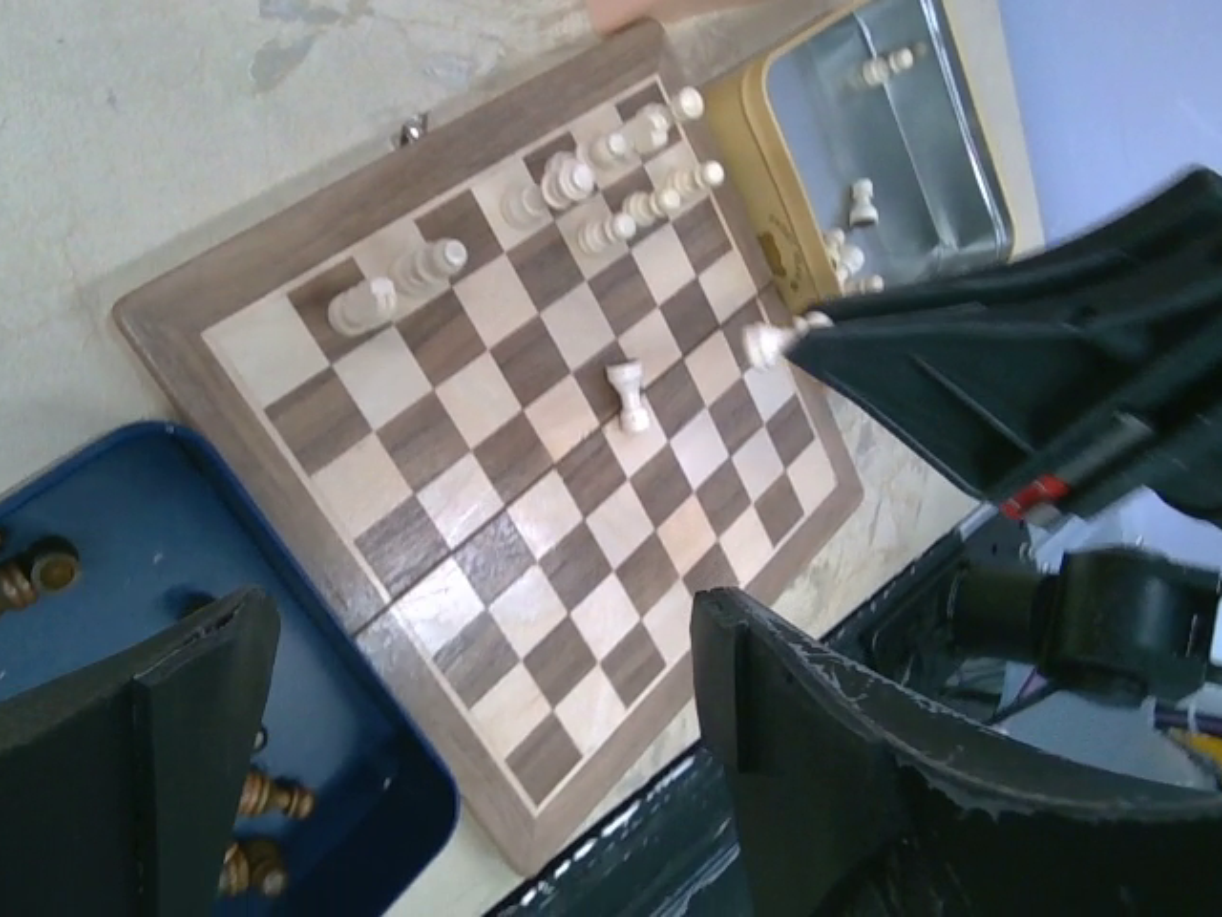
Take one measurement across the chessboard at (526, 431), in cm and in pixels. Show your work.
Physical size: about 28.4 cm
Edges: (381, 161), (677, 711)
Size in pixels = sqrt((677 - 381)^2 + (711 - 161)^2) = 625 px
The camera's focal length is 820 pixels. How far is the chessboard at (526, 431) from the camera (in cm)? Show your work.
Depth = focal length * physical size / size in pixels = 820 * 28.4 / 625 = 37.3 cm
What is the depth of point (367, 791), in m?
0.337
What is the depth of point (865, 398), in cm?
26.9
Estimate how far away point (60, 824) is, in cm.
7.8
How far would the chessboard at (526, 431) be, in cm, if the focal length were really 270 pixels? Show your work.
Depth = focal length * physical size / size in pixels = 270 * 28.4 / 625 = 12.3 cm
